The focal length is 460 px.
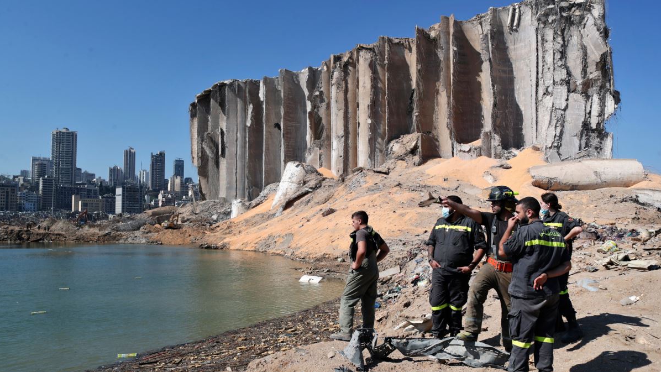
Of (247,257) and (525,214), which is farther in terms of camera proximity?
(247,257)

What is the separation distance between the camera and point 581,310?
5.03m

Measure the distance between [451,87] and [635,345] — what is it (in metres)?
24.6

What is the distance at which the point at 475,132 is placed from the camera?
2752 centimetres

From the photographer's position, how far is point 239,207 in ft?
124

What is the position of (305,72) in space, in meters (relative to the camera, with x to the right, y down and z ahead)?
(-2.25, -10.42, 42.44)

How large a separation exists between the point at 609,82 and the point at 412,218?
13.1 m

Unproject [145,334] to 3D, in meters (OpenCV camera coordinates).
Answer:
(-2.94, 2.34, 7.34)

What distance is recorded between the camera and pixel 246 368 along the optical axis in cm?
508

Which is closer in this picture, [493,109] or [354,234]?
[354,234]

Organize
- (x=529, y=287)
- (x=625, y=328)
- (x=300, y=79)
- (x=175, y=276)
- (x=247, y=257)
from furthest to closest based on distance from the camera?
1. (x=300, y=79)
2. (x=247, y=257)
3. (x=175, y=276)
4. (x=625, y=328)
5. (x=529, y=287)

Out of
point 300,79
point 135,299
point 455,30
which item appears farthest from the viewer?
point 300,79

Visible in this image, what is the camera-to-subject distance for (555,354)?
423cm

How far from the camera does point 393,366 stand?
419 cm

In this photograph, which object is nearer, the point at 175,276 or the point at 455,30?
the point at 175,276

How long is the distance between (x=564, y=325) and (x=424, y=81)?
26310mm

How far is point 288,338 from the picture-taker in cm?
641

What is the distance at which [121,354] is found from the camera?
20.6 feet

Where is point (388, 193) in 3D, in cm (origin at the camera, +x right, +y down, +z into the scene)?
(261, 35, 2077)

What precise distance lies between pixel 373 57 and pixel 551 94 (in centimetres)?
1304

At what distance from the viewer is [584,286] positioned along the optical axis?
567 cm

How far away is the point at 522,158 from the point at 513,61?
689 centimetres

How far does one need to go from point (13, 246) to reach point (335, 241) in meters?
23.3
